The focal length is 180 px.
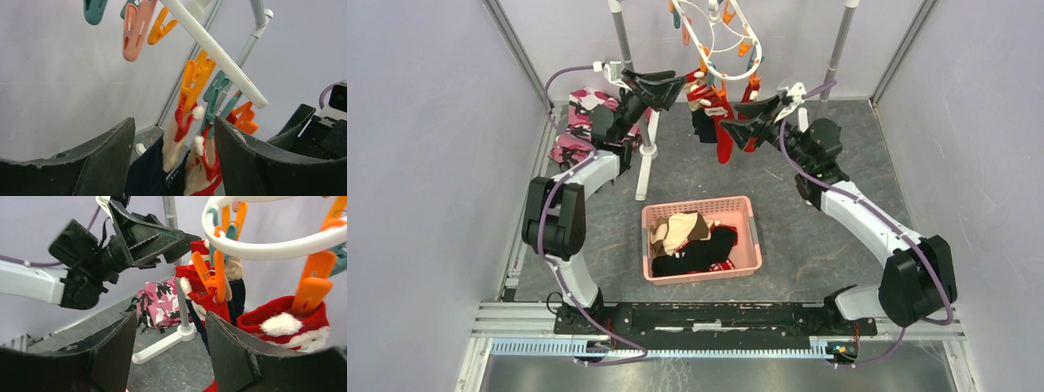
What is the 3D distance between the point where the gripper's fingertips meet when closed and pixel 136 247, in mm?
142

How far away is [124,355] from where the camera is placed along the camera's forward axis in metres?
0.11

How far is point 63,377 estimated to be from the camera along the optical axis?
2.09 inches

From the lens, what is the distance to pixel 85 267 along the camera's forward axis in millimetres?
327

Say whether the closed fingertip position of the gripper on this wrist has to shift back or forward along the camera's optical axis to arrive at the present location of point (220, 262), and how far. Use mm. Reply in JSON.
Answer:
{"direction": "forward", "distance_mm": 30}

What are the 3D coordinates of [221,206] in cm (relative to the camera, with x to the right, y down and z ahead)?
(5.2, -9.5, 18.8)

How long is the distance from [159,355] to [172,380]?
89mm

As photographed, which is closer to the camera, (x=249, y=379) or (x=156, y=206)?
(x=249, y=379)

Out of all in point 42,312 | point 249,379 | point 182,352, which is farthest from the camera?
point 42,312

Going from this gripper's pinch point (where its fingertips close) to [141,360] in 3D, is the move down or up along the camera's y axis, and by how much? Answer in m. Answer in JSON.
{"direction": "down", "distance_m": 0.173}

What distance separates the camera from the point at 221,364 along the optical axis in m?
0.10

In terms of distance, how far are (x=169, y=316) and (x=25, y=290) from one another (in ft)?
1.31

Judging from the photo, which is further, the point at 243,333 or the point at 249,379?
the point at 243,333

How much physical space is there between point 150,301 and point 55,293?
1.275 feet

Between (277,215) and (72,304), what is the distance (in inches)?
20.32

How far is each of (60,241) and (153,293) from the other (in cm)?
45.7

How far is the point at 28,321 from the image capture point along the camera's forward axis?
682 mm

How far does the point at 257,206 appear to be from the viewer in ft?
1.55

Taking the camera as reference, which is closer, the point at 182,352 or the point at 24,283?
the point at 24,283

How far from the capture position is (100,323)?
0.69 metres

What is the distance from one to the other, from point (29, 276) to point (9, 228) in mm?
396

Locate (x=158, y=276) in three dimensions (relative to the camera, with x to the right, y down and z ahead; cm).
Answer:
(-7.4, -9.7, 93.4)

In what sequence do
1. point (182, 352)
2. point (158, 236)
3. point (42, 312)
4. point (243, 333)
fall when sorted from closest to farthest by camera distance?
1. point (243, 333)
2. point (158, 236)
3. point (182, 352)
4. point (42, 312)

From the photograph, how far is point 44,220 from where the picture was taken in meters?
0.58

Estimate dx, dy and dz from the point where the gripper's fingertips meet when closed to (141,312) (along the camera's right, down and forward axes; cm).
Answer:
(-11.8, 5.2, 53.0)

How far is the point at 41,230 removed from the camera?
1.918 ft

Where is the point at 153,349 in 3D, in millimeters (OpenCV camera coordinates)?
(-56, 166, 532)
